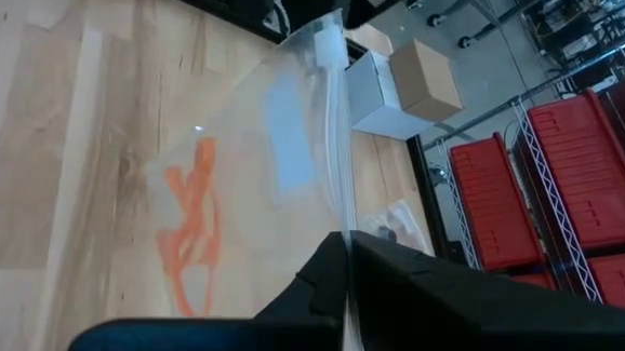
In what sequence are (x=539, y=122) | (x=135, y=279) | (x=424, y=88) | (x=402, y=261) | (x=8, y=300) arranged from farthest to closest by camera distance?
(x=539, y=122) > (x=424, y=88) > (x=135, y=279) > (x=8, y=300) > (x=402, y=261)

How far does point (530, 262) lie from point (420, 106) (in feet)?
3.57

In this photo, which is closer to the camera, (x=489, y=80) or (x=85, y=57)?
(x=85, y=57)

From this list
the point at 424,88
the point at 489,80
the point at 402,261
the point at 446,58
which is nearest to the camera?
the point at 402,261

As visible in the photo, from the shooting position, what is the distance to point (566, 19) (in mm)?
3406

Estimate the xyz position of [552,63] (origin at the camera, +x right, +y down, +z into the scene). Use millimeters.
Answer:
(2358, -1106, 3467)

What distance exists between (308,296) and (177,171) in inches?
13.03

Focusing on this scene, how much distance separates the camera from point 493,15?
3.52 m

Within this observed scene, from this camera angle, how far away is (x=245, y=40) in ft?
1.67

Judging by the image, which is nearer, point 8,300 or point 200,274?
point 8,300

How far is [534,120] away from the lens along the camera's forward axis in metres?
1.30

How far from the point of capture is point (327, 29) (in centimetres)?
14.7

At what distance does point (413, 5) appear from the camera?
3.21m

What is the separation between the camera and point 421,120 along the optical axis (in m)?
0.60

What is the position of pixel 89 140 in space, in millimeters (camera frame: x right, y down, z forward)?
(-205, -32, 319)

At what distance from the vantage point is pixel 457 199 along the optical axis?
1.50 m

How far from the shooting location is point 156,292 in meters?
0.30

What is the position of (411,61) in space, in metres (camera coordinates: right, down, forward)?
(0.153, -0.178, 0.549)

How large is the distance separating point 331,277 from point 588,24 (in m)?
4.30

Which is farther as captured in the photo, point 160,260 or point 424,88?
point 424,88

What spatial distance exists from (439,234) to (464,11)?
12.297ft

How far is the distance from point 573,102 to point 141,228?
150.1 centimetres

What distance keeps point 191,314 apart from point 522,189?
4.834 ft
